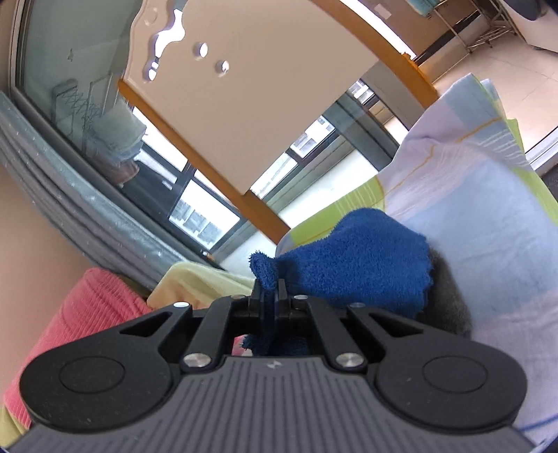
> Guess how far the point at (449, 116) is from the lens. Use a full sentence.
The point at (449, 116) lies at roughly 9.1 inches from the camera.
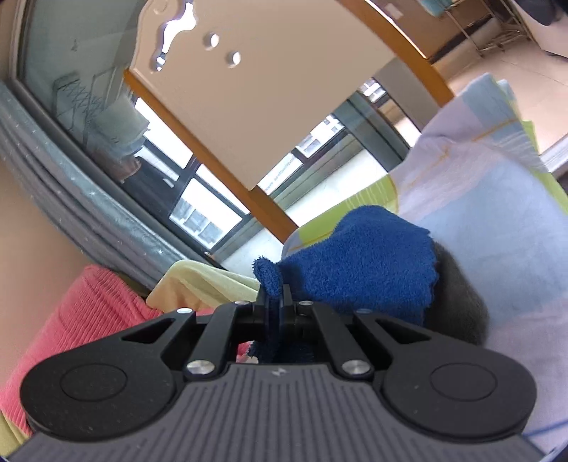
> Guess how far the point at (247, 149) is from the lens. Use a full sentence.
The point at (247, 149) lies at roughly 16.5 inches from the camera.
